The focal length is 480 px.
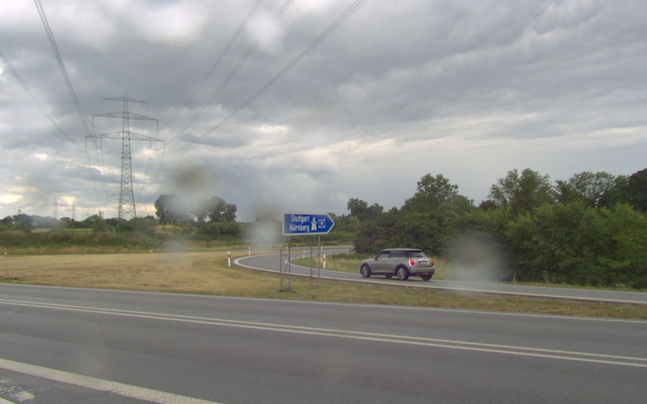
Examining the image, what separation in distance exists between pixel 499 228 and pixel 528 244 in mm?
4556

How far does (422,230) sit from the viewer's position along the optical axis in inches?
2624

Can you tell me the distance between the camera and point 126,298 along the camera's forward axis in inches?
543

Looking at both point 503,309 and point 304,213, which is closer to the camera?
point 503,309

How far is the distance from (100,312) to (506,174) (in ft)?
238

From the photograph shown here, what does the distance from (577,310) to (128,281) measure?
736 inches

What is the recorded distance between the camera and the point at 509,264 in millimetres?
38985

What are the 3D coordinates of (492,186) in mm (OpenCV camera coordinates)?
(25886, -2205, 74838)

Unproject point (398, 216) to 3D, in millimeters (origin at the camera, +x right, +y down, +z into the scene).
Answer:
(11294, 2221, 72536)

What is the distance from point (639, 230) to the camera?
32.0 m

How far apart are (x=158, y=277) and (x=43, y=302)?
1195 cm

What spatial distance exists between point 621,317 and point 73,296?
14378 mm

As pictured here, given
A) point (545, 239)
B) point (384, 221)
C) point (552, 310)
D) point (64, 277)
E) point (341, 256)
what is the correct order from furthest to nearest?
point (384, 221), point (341, 256), point (545, 239), point (64, 277), point (552, 310)

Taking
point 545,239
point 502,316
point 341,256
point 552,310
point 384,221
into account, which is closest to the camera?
point 502,316

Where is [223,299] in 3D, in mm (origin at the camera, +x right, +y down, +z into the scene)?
(-2878, 2725, 13531)

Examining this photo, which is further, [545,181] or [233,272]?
[545,181]

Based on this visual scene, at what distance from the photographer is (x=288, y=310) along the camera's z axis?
422 inches

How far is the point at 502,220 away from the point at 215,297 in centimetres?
3231

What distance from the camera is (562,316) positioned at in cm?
979

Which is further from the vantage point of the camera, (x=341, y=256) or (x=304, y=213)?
(x=341, y=256)

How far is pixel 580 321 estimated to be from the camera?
9115 mm

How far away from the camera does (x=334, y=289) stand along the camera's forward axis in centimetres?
1675

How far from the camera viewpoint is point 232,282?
21.7 metres
